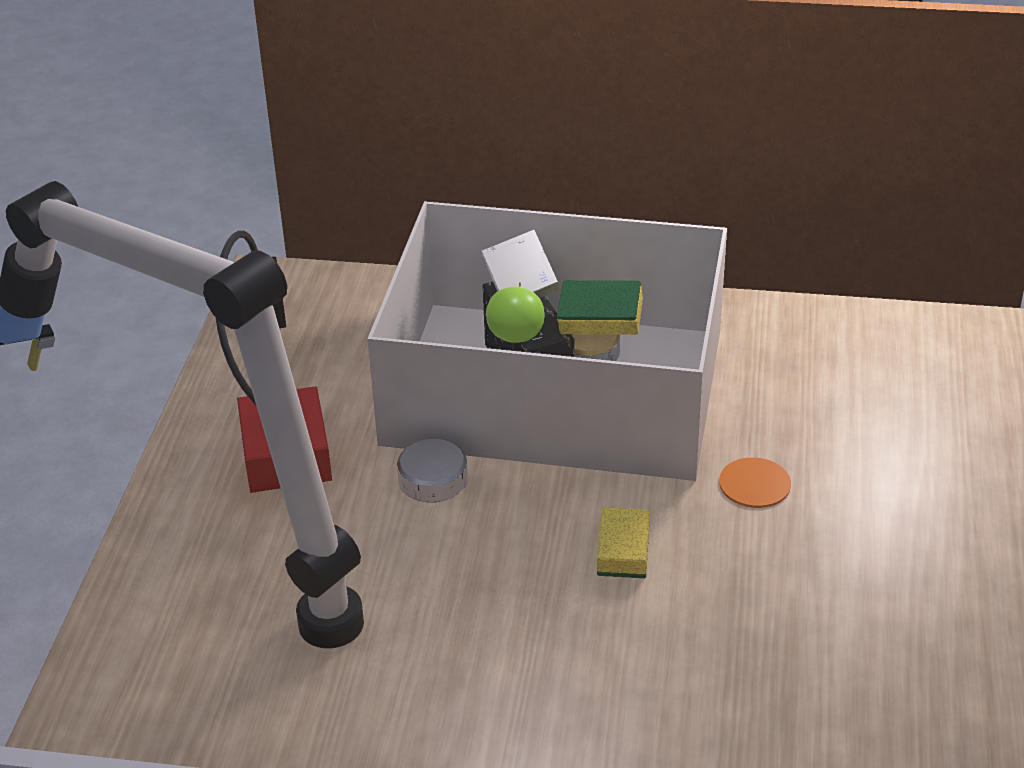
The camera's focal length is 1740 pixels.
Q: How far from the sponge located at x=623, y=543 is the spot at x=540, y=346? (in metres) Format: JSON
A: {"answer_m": 0.30}
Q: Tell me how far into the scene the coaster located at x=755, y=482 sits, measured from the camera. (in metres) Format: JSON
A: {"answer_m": 2.11}
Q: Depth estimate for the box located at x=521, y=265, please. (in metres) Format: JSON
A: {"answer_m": 2.21}
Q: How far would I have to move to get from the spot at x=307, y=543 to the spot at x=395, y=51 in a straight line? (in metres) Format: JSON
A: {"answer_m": 0.97}
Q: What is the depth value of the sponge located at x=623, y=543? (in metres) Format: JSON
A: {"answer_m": 2.00}
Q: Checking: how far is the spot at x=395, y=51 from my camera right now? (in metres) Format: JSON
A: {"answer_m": 2.57}
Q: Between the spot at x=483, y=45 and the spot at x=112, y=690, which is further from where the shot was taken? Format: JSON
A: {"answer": "spot at x=483, y=45"}
